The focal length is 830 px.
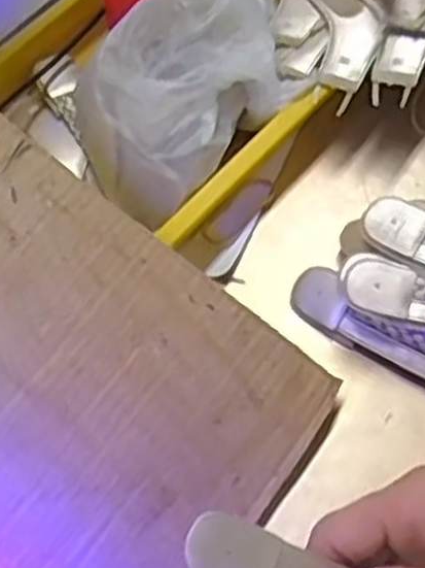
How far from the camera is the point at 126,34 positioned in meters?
0.49

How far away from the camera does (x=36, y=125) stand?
55.3cm

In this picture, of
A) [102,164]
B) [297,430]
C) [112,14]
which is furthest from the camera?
[112,14]

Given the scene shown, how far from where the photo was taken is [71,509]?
1.277 ft

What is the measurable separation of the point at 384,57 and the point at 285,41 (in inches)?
2.39

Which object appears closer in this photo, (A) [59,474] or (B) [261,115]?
(A) [59,474]

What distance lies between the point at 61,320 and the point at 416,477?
0.19 m

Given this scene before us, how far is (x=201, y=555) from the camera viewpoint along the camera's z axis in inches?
11.35

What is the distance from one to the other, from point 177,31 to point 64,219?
0.14m

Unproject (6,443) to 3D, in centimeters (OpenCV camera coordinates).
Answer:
(-9.9, 7.7, 39.3)

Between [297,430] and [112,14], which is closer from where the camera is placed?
[297,430]

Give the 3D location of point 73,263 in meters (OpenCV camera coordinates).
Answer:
(-0.072, -0.011, 0.428)

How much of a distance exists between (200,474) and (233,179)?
0.19m

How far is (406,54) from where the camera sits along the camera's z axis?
500 millimetres

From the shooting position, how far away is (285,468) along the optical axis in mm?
418

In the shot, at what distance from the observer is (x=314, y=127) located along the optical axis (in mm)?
512

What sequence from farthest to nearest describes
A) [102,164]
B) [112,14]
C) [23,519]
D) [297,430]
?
1. [112,14]
2. [102,164]
3. [297,430]
4. [23,519]

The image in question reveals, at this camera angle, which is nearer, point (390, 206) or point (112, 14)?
point (390, 206)

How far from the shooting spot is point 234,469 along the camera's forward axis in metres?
0.41

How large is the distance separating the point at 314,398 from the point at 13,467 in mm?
156

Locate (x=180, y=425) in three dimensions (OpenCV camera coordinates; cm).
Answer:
(-1.6, 7.1, 41.4)

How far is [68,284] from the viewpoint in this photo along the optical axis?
0.42 metres

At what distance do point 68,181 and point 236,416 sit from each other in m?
0.15
